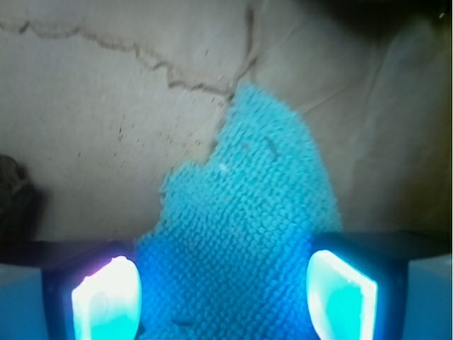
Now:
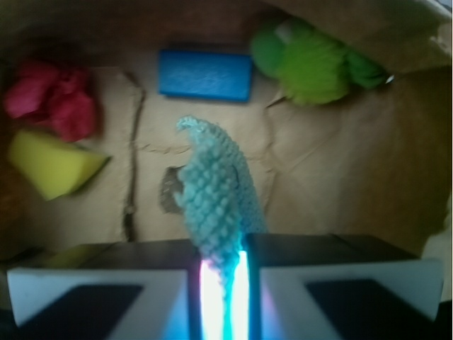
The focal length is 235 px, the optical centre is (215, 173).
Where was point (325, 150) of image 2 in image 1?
[339, 106]
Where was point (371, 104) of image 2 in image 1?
[424, 39]
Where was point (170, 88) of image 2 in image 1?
out of view
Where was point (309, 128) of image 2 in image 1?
[322, 59]
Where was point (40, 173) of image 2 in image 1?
out of view
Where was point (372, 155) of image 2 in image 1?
[416, 123]
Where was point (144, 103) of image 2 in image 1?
out of view
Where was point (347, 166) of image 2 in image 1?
[368, 140]
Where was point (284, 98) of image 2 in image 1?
out of view
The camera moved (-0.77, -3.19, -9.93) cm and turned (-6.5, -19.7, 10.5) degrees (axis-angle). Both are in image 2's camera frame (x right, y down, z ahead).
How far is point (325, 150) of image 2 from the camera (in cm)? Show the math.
Match in image 1: (339, 106)
Lens distortion: small
Without the rotation = (339, 106) rotated by (6.5, 19.7, -10.5) degrees = (458, 11)
Shift in y = 11 - 150 = -139 px
Pixels from centre = 11 - 173 = -162 px
Depth = (focal length × move down - pixels from centre × move ahead) / shift = (235 × (-3.19) - (-162) × (-9.93)) / (-139) = (-749.65 - 1608.66) / (-139) = -2358.31 / (-139) = 17.0 cm
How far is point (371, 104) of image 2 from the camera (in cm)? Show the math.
Match in image 1: (424, 39)
Lens distortion: too large to triangulate
Depth ≈ 14.2 cm
